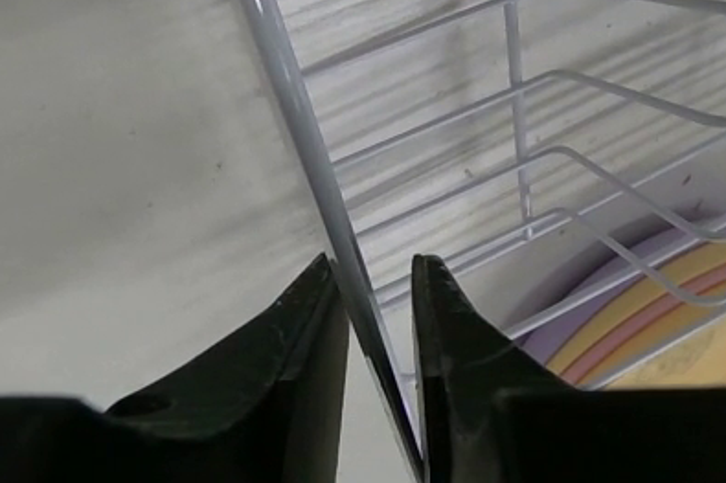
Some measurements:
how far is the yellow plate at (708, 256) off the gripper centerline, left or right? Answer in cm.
Right 14.1 centimeters
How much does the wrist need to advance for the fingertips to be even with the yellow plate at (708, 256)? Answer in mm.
96 millimeters
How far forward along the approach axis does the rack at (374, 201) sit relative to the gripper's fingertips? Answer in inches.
2.8 inches
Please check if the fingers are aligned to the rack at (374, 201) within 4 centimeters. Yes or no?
No
